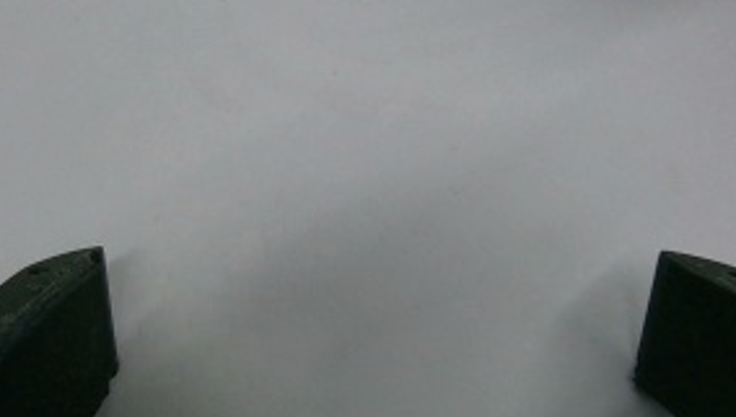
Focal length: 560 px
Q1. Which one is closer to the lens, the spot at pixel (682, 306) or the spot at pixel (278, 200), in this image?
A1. the spot at pixel (682, 306)

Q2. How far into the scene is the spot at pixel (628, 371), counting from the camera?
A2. about 10.4 centimeters

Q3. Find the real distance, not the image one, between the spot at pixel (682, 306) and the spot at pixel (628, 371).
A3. about 2.8 centimeters

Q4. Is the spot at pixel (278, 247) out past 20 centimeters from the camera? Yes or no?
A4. no

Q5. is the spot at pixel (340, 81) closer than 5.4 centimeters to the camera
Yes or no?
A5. no

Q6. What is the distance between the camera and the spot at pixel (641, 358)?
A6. about 10.2 centimeters

